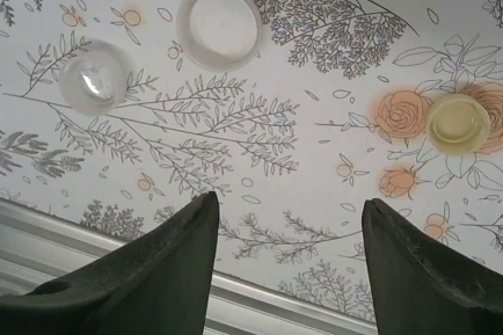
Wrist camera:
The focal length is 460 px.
### To widen the gap between the pale-yellow round cap near x=457, y=119 and the white round plastic screw cap near x=220, y=23 by moving only the white round plastic screw cap near x=220, y=23, should it be shoved left or right in the image? Return JSON.
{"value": "left"}

### A stop to keep the pale-yellow round cap near x=457, y=119 from being dragged toward the gripper should go on which side of the pale-yellow round cap near x=457, y=119, left or right, in the camera's view? Return JSON.
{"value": "left"}

